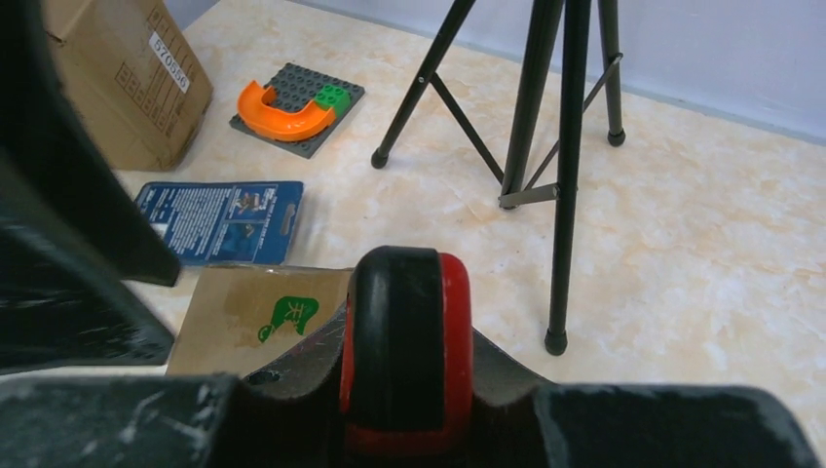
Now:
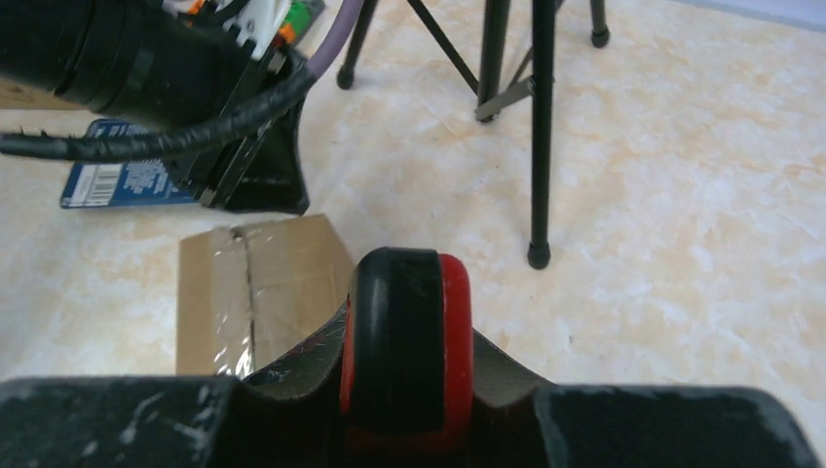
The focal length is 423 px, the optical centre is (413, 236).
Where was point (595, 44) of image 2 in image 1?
[611, 143]
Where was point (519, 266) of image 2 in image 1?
[537, 351]
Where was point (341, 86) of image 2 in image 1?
[374, 165]
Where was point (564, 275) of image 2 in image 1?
[581, 363]
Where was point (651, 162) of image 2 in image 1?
[664, 257]
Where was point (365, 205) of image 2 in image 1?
hidden
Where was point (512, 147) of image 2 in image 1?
[533, 234]
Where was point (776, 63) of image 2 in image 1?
[781, 172]
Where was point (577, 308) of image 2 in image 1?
hidden
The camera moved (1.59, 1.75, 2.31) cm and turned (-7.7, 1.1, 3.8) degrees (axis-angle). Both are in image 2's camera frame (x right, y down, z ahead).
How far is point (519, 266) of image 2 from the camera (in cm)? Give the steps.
Match in image 1: (537, 351)
Lens distortion: small
With the camera's turn undone = (537, 351) rotated by (7.7, -1.1, -3.8) degrees = (530, 283)
Disparity in y = 283 - 266 = 17 px
Pixels from centre = 283 - 236 = 47 px
Depth = (focal length × move down - pixels from centre × move ahead) / disparity = (423 × 1.75 - 47 × 2.31) / 17 = (740.25 - 108.57) / 17 = 631.68 / 17 = 37.2 cm
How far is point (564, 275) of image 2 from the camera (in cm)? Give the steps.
Match in image 1: (581, 363)
Lens distortion: small
With the camera's turn undone = (581, 363) rotated by (7.7, -1.1, -3.8) degrees = (573, 292)
Disparity in y = 292 - 275 = 17 px
Pixels from centre = 292 - 236 = 56 px
Depth = (focal length × move down - pixels from centre × move ahead) / disparity = (423 × 1.75 - 56 × 2.31) / 17 = (740.25 - 129.36) / 17 = 610.89 / 17 = 35.9 cm
